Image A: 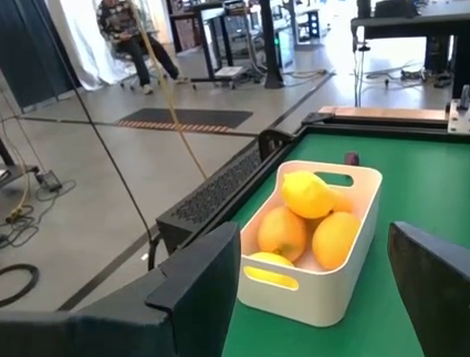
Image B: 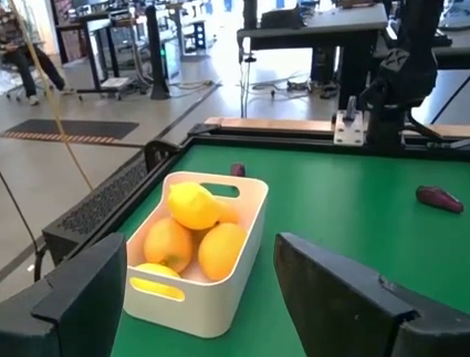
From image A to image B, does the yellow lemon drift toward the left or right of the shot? Left
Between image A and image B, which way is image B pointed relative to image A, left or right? Right
